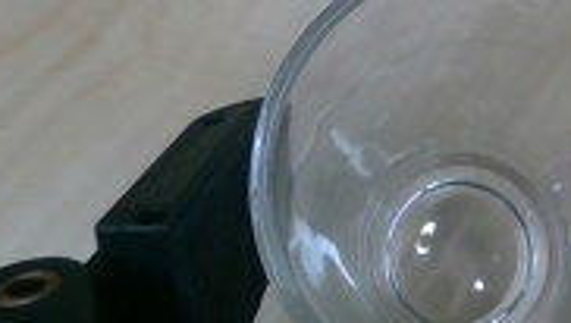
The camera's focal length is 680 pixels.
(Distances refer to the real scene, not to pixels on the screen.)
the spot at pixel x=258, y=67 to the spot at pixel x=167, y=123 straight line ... 3.5 cm
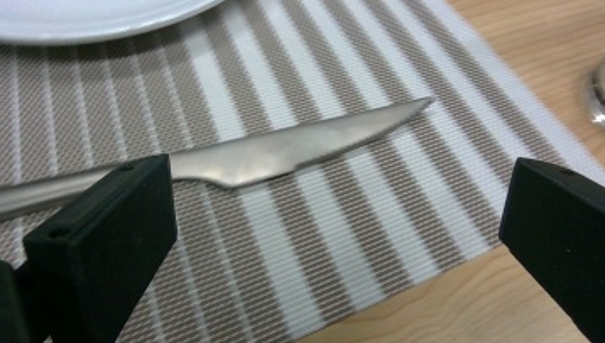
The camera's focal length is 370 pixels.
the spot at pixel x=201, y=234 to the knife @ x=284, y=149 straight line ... 4.5 cm
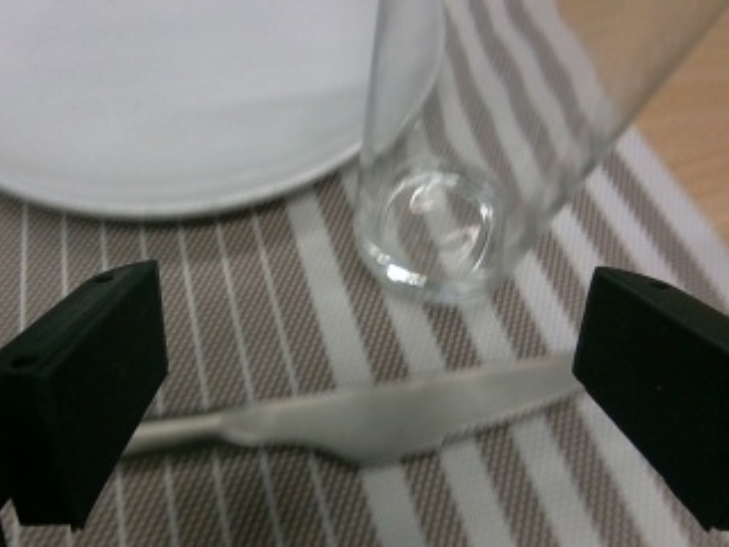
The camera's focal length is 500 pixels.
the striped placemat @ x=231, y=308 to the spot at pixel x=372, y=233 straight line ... 5.0 cm
